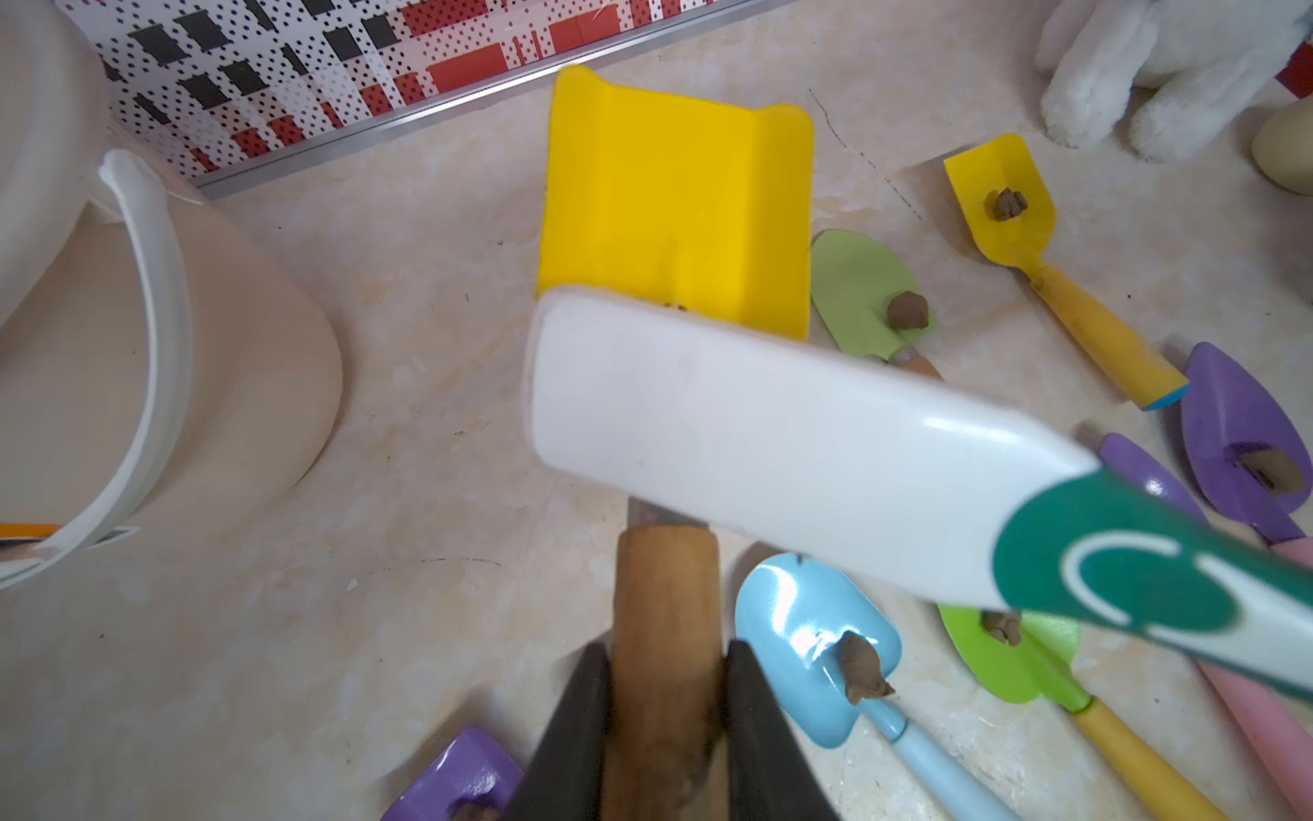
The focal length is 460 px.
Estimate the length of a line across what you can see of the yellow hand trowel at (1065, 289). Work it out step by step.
Actual span: about 20.0 cm
Edge pixels: (970, 150), (1148, 409)
Apparent span = sqrt((1148 - 970)^2 + (409 - 150)^2) = 314 px
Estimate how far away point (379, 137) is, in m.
0.387
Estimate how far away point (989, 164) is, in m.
0.339
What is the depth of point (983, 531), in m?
0.067
